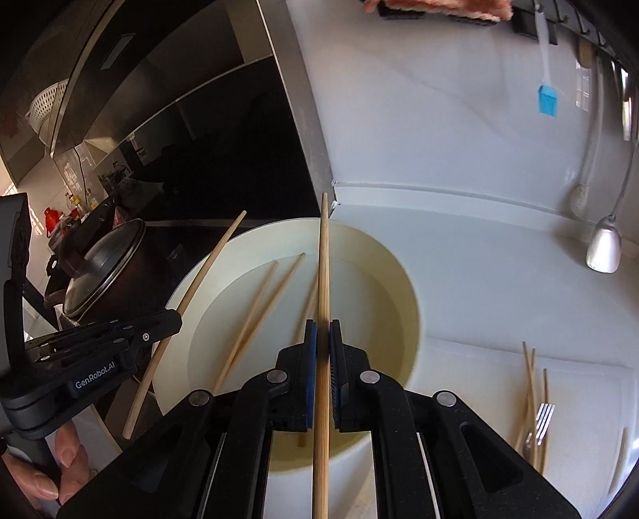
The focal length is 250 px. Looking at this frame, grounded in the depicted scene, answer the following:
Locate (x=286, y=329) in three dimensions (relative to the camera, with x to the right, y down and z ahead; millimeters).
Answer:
(-39, 66, 274)

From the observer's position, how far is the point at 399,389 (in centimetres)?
6.9

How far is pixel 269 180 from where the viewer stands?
384mm

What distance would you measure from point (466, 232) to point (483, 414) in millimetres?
277

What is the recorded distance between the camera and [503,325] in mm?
230

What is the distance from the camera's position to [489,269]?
0.287 m

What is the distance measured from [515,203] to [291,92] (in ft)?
1.293

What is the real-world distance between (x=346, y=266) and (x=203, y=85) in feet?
1.183

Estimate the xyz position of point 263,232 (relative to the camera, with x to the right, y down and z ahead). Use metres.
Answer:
(-0.077, -0.054, 0.323)

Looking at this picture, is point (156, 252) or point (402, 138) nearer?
point (156, 252)

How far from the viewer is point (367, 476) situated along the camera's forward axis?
16.4cm

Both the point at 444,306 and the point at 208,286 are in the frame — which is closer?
the point at 444,306

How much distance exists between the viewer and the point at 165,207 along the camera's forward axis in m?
0.568

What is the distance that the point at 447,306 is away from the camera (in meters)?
0.270

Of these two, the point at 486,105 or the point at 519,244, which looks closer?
the point at 486,105

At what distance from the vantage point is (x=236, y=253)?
1.076 feet

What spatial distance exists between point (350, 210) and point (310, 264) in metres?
0.167

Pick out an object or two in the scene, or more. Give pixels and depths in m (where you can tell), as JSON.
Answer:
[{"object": "bowl", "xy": [403, 288], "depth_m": 0.231}, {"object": "blue brush", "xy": [547, 100]}, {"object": "fork", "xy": [543, 419]}, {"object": "metal spatula", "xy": [605, 244]}]
